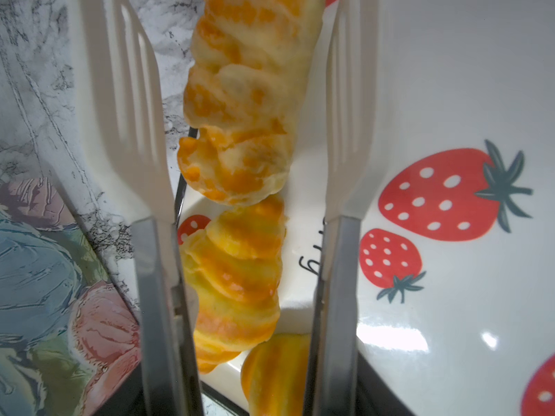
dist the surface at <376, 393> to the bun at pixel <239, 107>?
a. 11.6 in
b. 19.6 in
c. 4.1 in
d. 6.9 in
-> c.
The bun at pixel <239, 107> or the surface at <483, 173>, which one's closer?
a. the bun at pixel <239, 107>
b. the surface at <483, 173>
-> a.
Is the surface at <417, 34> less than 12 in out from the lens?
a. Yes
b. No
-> a.
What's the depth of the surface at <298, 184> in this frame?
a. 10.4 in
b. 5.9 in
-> b.
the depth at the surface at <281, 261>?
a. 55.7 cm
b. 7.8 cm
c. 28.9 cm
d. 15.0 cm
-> d.
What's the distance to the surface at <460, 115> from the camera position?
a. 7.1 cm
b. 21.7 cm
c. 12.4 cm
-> c.
